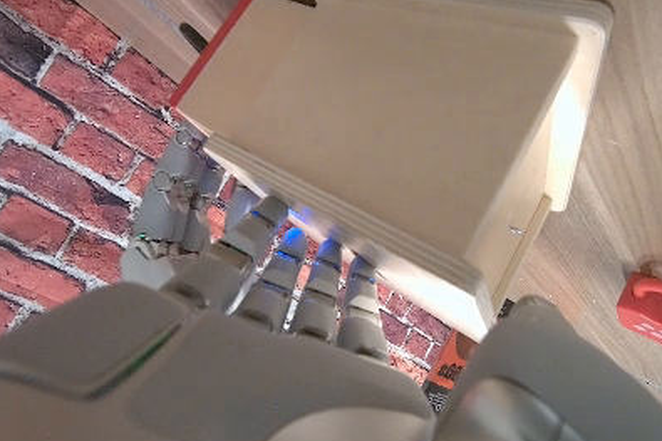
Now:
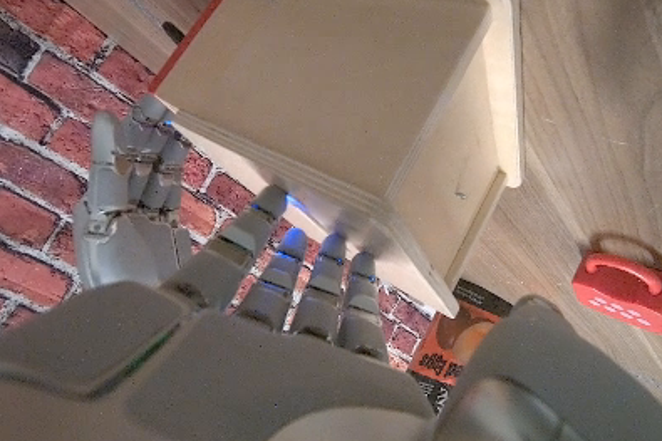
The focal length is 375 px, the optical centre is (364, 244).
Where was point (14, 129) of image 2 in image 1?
[27, 135]
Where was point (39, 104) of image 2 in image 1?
[52, 109]
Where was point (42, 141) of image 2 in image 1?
[55, 146]
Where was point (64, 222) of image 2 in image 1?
[77, 227]
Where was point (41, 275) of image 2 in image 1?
[54, 282]
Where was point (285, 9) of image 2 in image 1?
[327, 22]
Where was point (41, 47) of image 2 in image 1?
[53, 50]
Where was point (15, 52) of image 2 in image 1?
[28, 56]
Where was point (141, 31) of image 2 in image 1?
[156, 33]
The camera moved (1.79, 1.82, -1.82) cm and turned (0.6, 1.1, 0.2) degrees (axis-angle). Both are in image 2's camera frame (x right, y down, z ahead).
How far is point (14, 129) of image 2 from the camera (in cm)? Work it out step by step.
Same point in image 1: (27, 135)
Lens distortion: small, but non-square pixels can throw off triangulation
Estimated depth ≈ 57.6 cm
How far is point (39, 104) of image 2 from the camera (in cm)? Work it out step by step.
Same point in image 1: (52, 109)
Lens distortion: small, but non-square pixels can throw off triangulation
Estimated depth ≈ 58.1 cm
